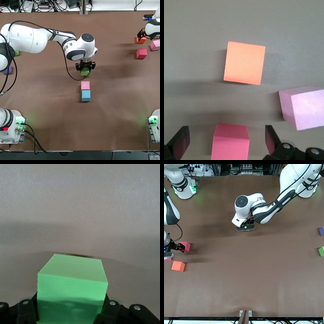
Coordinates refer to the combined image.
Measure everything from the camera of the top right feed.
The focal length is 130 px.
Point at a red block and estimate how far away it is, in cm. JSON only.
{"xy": [230, 145], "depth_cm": 20.7}
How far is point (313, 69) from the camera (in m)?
0.258
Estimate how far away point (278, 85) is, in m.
0.260
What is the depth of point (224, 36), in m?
0.255
